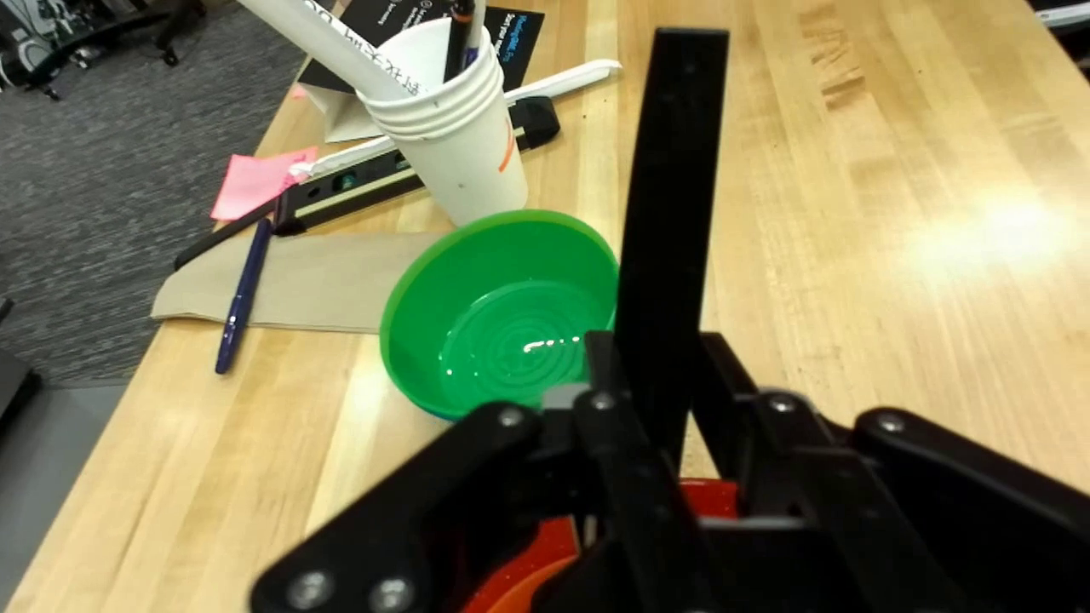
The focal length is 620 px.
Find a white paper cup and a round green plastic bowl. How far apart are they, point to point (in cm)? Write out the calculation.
White paper cup: pixel (448, 124), depth ≈ 33.2 cm
Round green plastic bowl: pixel (505, 292), depth ≈ 35.3 cm
Offset in the image plane ≈ 9.3 cm
Depth offset = 35.3 − 33.2 = 2.1 cm
Total distance = √(offset in the image plane² + depth offset²) = √(9.3² + 2.1²) = 9.5 cm
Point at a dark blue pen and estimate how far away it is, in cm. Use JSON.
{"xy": [255, 260], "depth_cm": 44.8}
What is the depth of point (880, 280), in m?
0.308
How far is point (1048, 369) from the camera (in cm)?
26.1
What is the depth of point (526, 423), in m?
0.116
